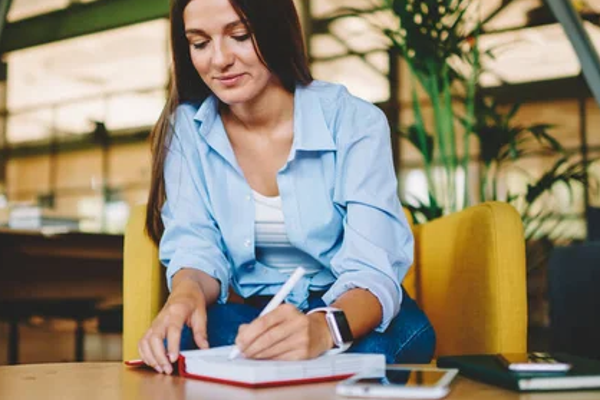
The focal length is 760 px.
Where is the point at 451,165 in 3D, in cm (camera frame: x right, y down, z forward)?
(58, -13, 296)

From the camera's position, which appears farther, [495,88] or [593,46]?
[495,88]

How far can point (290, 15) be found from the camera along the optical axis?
1.49 m

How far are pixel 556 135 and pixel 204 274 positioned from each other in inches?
330

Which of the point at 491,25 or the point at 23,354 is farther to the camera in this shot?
the point at 491,25

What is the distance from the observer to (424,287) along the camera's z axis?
6.13ft

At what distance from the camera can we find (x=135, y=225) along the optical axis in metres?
1.55

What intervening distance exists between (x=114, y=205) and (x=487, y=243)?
10352 mm

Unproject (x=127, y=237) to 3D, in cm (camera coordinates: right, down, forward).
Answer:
(-35, 8, 155)

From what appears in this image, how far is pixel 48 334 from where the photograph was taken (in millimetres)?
6517

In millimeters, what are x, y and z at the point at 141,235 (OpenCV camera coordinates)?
(-322, 73, 1538)

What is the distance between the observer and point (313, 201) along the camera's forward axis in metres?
1.51

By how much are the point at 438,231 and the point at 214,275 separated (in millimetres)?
591

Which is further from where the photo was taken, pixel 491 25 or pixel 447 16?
pixel 491 25

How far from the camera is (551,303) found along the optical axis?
3.29 metres

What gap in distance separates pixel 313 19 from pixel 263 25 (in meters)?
8.31

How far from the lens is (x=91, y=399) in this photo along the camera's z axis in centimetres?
84

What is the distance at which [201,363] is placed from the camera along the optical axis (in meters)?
1.00

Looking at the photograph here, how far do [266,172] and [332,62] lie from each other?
8392 millimetres

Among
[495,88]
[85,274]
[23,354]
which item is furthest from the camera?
[495,88]

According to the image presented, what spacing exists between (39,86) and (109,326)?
10526mm

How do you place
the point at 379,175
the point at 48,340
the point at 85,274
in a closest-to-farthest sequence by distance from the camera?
the point at 379,175 < the point at 85,274 < the point at 48,340

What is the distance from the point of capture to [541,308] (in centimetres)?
704
